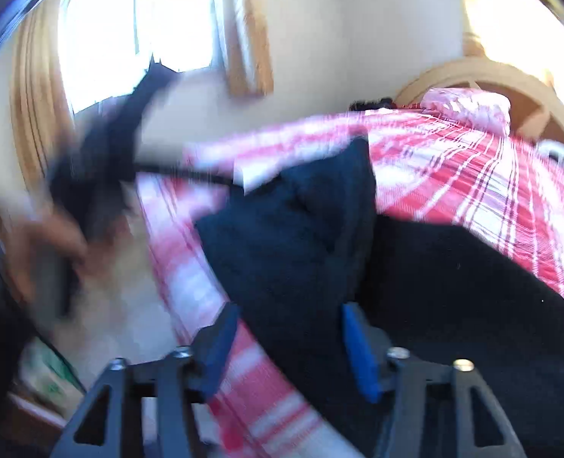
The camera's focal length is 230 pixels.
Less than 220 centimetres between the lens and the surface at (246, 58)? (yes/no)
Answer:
yes
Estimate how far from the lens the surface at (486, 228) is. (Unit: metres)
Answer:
about 0.214 metres
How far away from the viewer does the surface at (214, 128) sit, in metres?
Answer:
about 1.362 metres
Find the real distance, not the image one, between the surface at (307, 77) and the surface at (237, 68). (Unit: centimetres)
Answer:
about 64.8 centimetres
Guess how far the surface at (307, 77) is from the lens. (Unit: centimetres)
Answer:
about 156.8 centimetres
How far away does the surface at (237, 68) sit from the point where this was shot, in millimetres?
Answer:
about 1173 millimetres
